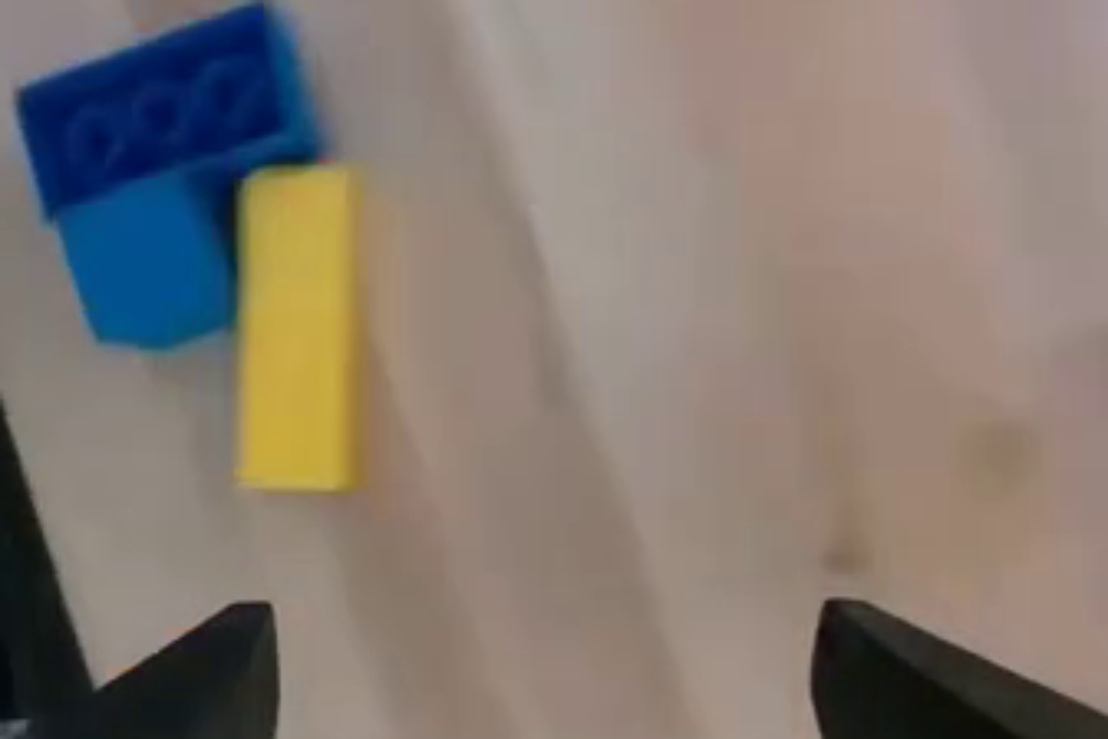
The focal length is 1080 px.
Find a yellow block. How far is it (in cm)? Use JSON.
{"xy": [295, 199], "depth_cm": 23.9}
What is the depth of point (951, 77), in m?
0.230
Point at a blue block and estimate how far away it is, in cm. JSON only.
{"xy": [140, 235], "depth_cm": 22.9}
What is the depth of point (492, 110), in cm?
24.6
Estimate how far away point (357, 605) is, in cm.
25.7
